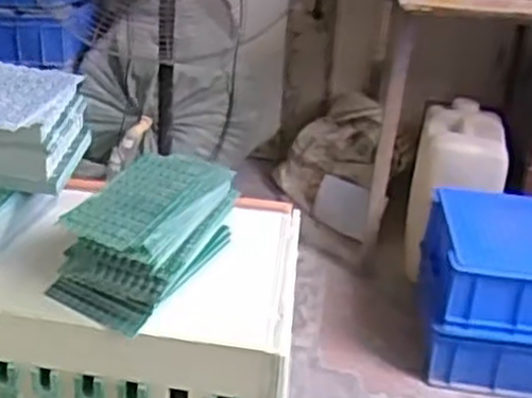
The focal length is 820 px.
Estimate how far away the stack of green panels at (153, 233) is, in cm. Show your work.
Endpoints: (66, 307), (214, 163)
True size ≈ 17.0 cm
Size in pixels = sqrt((214 - 66)^2 + (307 - 163)^2) = 206 px
Distance = focal length * true size / size in pixels = 820 * 17.0 / 206 = 67.7 cm
